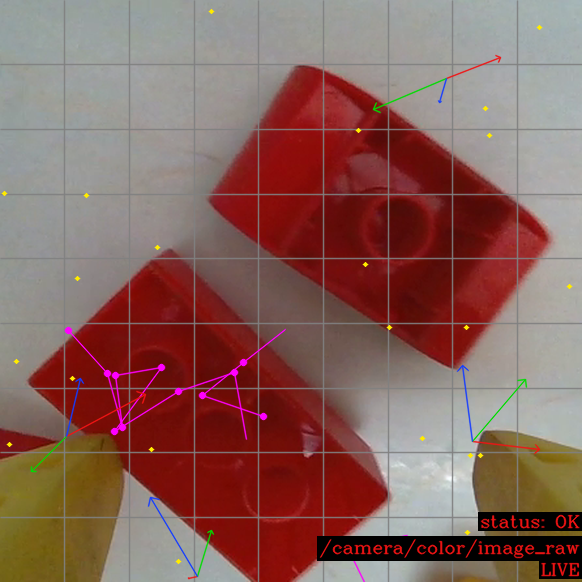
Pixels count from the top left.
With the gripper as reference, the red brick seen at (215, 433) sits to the left.
